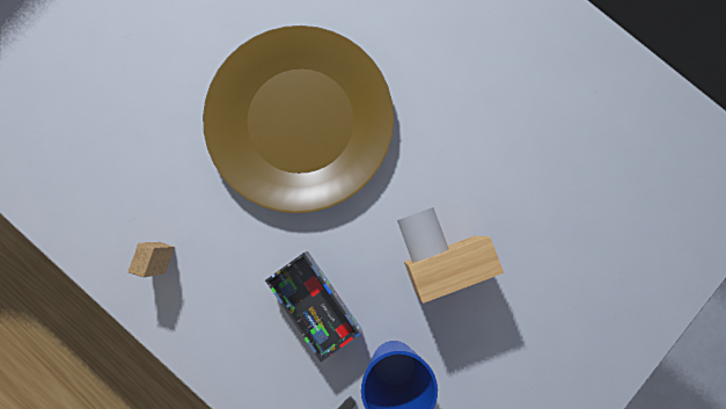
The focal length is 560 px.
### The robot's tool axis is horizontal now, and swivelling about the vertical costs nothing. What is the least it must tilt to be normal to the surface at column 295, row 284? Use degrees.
about 90°

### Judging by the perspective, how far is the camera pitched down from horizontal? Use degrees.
about 87°

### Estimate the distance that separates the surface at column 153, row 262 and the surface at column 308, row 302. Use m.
about 0.17 m

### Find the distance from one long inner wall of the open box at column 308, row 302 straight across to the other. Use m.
about 0.05 m

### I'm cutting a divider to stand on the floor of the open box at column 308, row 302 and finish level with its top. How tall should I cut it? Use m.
about 0.04 m

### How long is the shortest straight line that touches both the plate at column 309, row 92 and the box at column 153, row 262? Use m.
about 0.10 m

